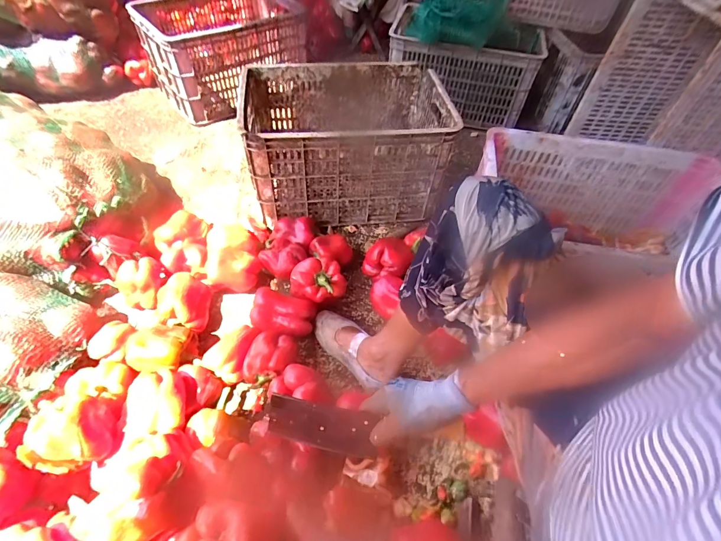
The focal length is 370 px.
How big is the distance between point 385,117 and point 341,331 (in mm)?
746

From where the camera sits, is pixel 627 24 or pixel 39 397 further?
pixel 627 24

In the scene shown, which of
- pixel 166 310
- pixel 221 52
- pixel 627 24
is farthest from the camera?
pixel 221 52

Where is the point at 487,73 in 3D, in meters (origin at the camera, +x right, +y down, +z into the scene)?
(0.435, -0.677, 1.275)

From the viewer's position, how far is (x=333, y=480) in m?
0.616

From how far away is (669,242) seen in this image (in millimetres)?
941

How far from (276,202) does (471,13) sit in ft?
2.665

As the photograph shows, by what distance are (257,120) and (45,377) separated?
818mm

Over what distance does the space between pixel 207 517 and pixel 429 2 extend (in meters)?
1.376

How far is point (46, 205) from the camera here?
75.6 cm

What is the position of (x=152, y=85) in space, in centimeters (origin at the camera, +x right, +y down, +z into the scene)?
(-82.2, -73.1, 147.0)

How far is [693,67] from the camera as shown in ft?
3.690

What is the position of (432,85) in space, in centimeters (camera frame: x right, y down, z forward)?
(19.9, -51.0, 102.1)

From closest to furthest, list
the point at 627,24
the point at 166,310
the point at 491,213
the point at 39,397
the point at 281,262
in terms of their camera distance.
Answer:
1. the point at 491,213
2. the point at 39,397
3. the point at 166,310
4. the point at 281,262
5. the point at 627,24

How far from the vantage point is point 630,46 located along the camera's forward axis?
1.075 metres

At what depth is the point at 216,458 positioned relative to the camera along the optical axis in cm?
51.2

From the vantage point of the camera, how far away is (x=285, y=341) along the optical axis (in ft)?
2.377

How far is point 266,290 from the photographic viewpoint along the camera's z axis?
0.767 m

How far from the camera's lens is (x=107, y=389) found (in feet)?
2.096

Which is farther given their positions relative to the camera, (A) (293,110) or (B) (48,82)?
(B) (48,82)

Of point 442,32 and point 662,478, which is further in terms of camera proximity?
point 442,32

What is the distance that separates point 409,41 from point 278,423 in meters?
1.247

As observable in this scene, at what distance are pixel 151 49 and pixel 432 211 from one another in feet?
3.628
